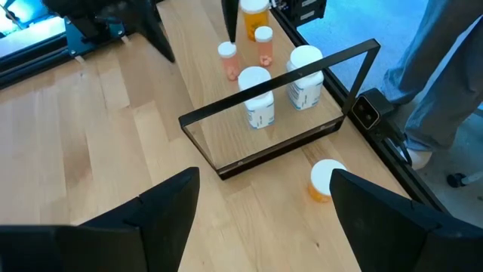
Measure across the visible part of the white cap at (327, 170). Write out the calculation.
True size: about 4.3 cm
Edge pixels: (316, 189), (334, 160)
Size in the image = sqrt((334 - 316)^2 + (189 - 160)^2) = 34 px
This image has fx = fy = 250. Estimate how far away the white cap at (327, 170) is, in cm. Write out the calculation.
Distance from the camera = focal length * true size / size in the image = 250 * 4.3 / 34 = 31.6 cm
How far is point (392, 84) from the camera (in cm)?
111.6
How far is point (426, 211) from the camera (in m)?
0.068
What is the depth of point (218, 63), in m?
0.424
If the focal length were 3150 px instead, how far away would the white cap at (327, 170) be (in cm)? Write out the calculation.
Distance from the camera = focal length * true size / size in the image = 3150 * 4.3 / 34 = 398.4 cm
